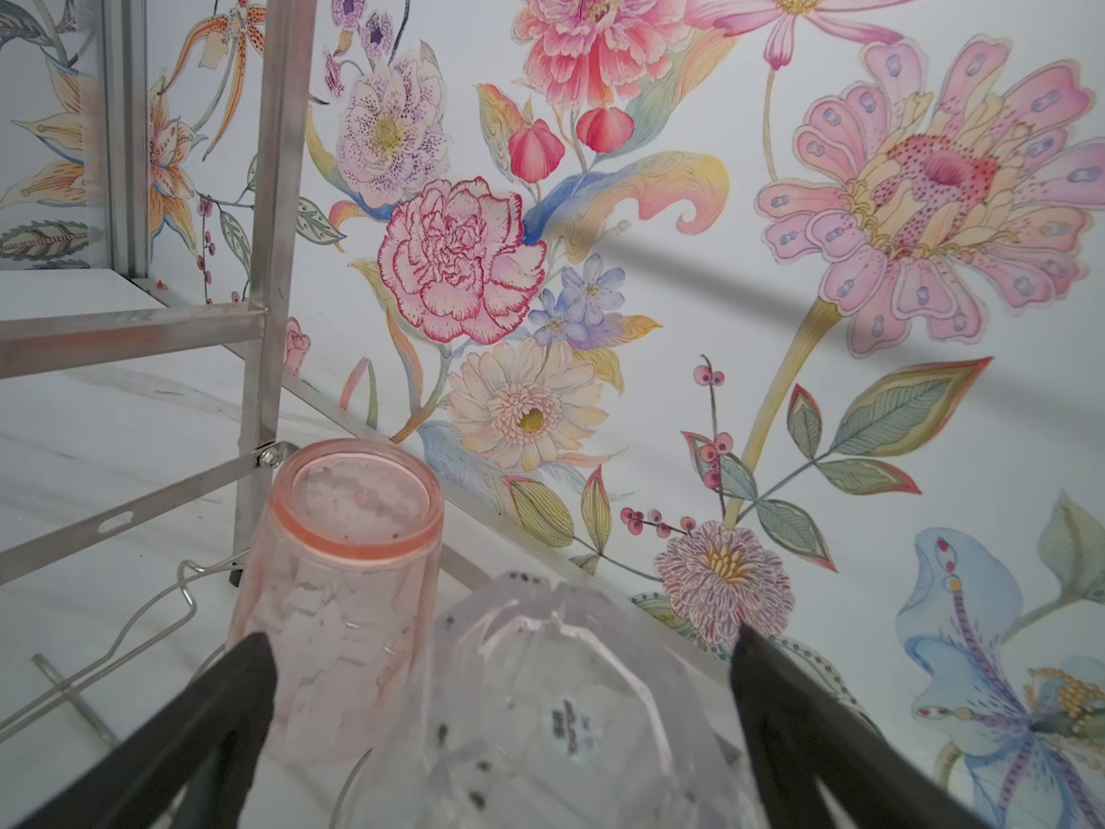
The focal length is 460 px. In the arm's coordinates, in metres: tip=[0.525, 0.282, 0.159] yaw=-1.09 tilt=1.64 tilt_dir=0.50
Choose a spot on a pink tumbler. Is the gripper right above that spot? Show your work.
Pink tumbler: pixel (338, 585)
Spot straight below the gripper: (481, 687)
Offset right in the image ~ -0.037 m
Offset up in the image ~ 0.036 m
Image right, in the arm's axes = (cos(yaw), sin(yaw)) = (cos(-1.09), sin(-1.09)) = (0.462, -0.887)
Image up, in the arm's axes = (-sin(yaw), cos(yaw)) = (0.887, 0.462)
Move = offset right * image right + offset up * image up = -0.037 * (0.462, -0.887) + 0.036 * (0.887, 0.462) = (0.015, 0.049) m
Target = tip + move = (0.525, 0.282) + (0.015, 0.049) = (0.540, 0.331) m
Length of the move = sqrt(0.015**2 + 0.049**2) = 0.051 m
Lined up (within 0.02 m)? 0.051 >= 0.02, so no
